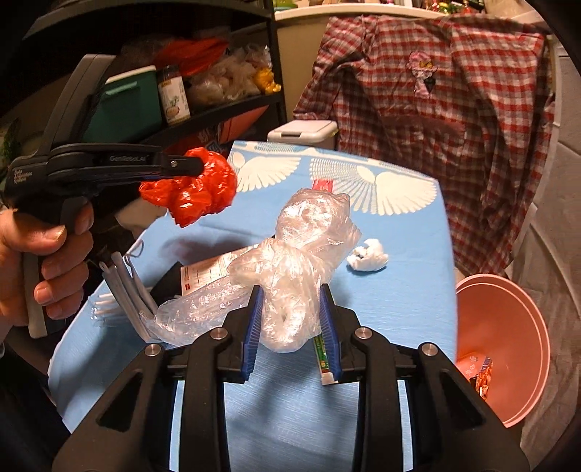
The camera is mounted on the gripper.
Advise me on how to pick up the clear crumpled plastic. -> Pinch a loose fold gently
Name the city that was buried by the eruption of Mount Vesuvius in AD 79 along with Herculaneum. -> Pompeii
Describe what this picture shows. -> A hand holds a black gripping tool over a table with a blue cover, with crumpled plastic and other small items on it, a round bin to the right and a plaid cloth behind.
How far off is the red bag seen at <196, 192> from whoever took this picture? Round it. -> 19 cm from the camera.
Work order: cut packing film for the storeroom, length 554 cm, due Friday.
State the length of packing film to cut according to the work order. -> The work order calls for 554 cm of packing film.
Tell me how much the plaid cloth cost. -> I can't tell what the plaid cloth cost from a photo.
